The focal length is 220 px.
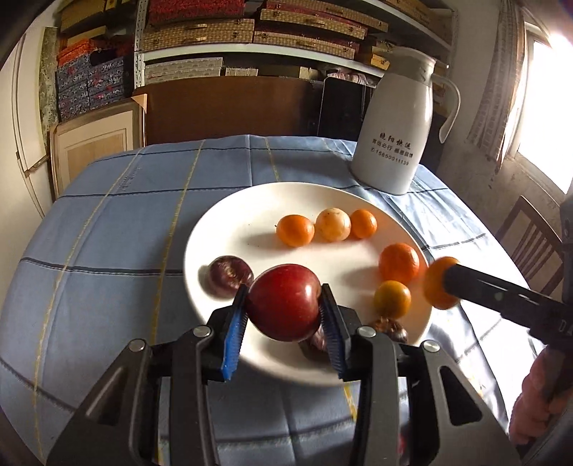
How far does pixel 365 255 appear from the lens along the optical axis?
0.25m

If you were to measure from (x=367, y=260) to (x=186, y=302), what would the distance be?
8.03 inches

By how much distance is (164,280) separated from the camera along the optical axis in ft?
0.66

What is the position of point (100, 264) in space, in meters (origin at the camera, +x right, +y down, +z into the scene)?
(-0.220, 0.034, 0.196)

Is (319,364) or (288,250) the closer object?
(319,364)

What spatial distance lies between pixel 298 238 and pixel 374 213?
125 mm

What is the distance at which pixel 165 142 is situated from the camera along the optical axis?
2.988ft

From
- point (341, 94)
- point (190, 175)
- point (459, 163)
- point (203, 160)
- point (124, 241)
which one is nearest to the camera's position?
point (124, 241)

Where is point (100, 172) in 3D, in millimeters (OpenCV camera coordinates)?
(-398, -137, 341)

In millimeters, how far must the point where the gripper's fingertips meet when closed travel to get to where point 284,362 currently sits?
56

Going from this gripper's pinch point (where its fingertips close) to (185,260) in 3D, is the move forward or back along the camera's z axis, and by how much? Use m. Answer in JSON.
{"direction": "forward", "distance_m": 0.046}

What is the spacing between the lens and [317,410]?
0.13m

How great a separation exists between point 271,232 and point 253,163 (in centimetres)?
20.9

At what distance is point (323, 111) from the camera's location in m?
0.96

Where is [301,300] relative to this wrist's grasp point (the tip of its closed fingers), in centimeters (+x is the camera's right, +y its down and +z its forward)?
(0.9, -0.5, -3.0)

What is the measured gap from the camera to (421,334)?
0.14 meters

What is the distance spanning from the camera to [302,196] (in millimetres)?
303

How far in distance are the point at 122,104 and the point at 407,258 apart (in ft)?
3.90

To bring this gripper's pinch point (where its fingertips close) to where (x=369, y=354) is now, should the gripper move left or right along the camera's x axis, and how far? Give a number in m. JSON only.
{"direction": "right", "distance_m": 0.031}

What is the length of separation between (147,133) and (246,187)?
903 mm

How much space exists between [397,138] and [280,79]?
834 millimetres

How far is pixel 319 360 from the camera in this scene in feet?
0.47

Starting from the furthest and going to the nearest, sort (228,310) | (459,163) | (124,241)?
1. (459,163)
2. (124,241)
3. (228,310)

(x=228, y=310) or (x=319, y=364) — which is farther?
(x=319, y=364)

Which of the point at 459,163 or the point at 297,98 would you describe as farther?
the point at 459,163

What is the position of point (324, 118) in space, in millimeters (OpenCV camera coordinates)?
(205, -590, 981)

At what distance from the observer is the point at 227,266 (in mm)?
186
